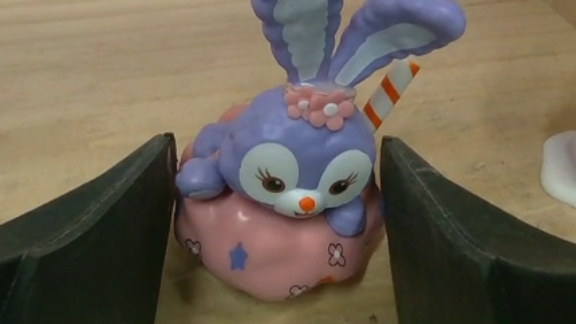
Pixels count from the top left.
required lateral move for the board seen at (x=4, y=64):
Left.
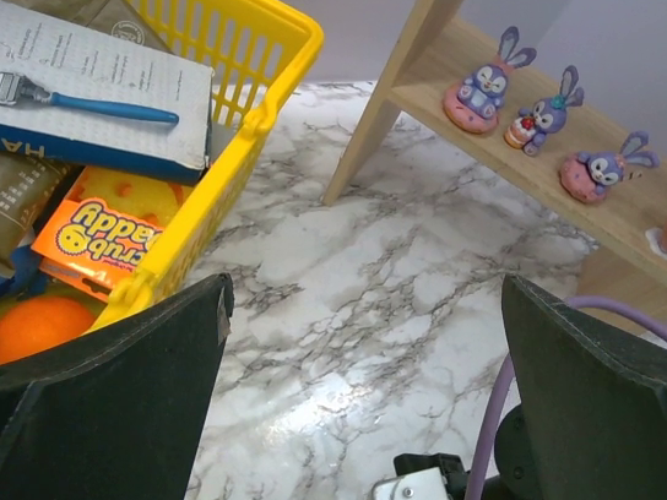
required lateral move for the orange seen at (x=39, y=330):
Left.
